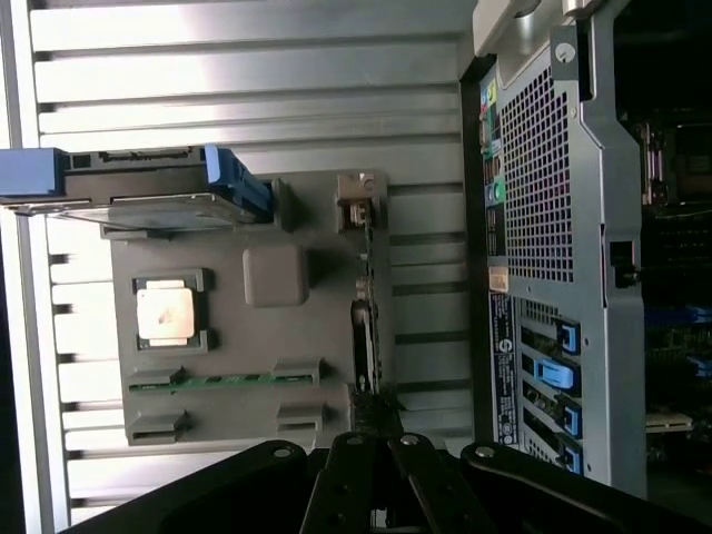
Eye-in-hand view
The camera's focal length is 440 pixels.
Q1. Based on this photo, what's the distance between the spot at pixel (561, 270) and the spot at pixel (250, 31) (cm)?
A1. 29.4 cm.

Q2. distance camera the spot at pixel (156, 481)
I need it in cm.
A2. 35.5 cm.

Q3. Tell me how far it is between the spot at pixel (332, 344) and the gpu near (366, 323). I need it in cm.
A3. 8.3 cm.

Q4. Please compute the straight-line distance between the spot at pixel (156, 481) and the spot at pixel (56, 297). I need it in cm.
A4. 16.9 cm.

